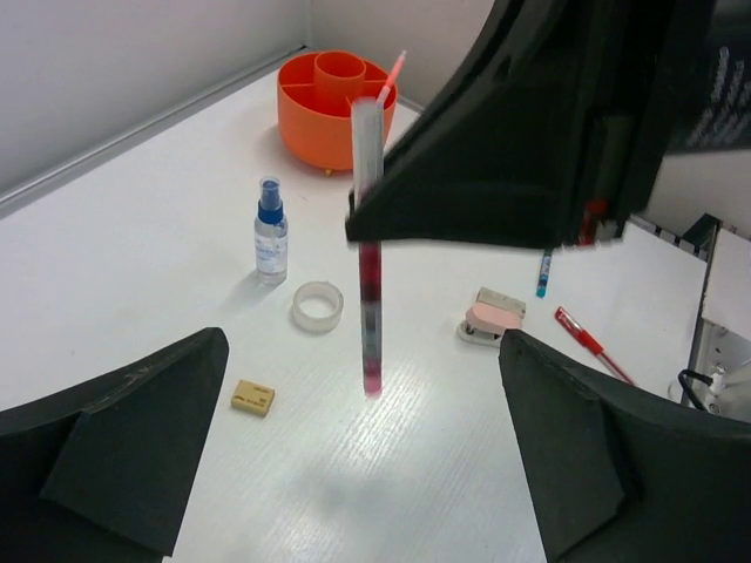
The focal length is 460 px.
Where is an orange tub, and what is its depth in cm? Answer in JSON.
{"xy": [319, 85], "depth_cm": 53.7}
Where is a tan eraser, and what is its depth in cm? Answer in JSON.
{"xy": [251, 398], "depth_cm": 39.5}
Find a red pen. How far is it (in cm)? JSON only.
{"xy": [575, 329], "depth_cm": 50.6}
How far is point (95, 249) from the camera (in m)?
0.47
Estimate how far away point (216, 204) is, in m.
0.54
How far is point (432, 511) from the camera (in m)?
0.38
